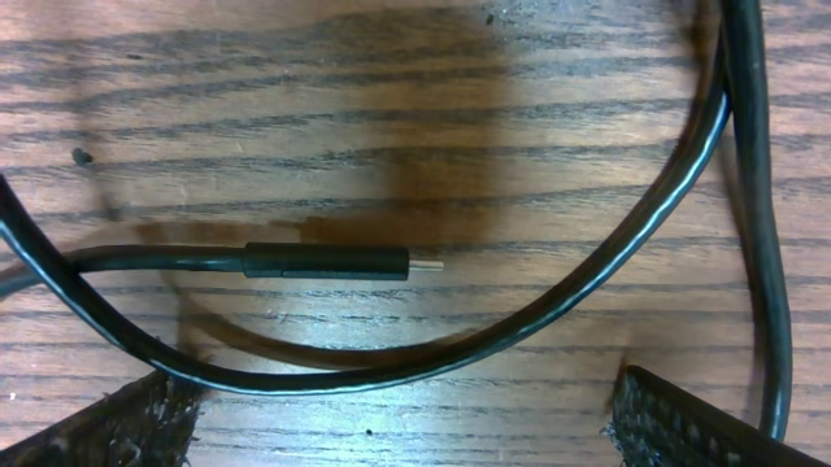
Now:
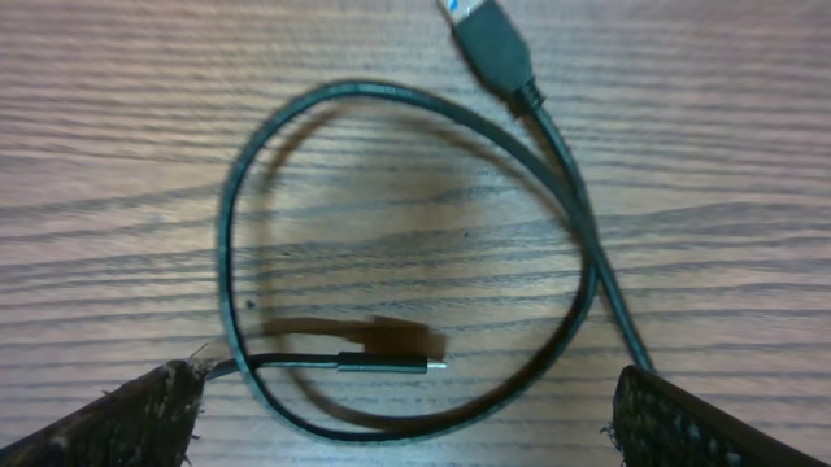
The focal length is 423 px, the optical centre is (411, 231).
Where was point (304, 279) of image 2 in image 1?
[177, 109]
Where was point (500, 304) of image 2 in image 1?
[543, 159]
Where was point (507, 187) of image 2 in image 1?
out of view
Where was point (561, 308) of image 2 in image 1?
[650, 168]
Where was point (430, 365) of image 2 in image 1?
[414, 264]
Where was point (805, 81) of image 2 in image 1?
out of view
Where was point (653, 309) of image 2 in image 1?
[813, 172]
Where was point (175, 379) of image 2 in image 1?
on the gripper
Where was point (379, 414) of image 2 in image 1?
[325, 344]
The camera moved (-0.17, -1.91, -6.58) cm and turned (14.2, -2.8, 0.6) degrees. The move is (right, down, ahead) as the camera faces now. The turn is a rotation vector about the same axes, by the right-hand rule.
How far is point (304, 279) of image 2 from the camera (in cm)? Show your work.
In image 1: (177, 109)
Lens distortion: small
Without the rotation = (177, 109) rotated by (-14.2, 2.8, -0.6) degrees = (211, 221)
Shift in x = 211 - 304 = -93 px
Pixels from centre = 211 - 411 = -200 px
Depth = (focal length × move right - pixels from centre × move ahead) / shift = (423 × (-0.17) - (-200) × (-6.58)) / (-93) = (-71.91 - 1316) / (-93) = -1387.91 / (-93) = 14.9 cm
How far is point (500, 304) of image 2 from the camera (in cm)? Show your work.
In image 1: (543, 159)
Lens distortion: small
Without the rotation = (543, 159) rotated by (-14.2, 2.8, -0.6) degrees = (564, 263)
Shift in x = 564 - 500 = 64 px
Pixels from centre = 564 - 411 = 153 px
Depth = (focal length × move right - pixels from centre × move ahead) / shift = (423 × (-0.17) - 153 × (-6.58)) / 64 = (-71.91 - (-1006.74)) / 64 = 934.83 / 64 = 14.6 cm
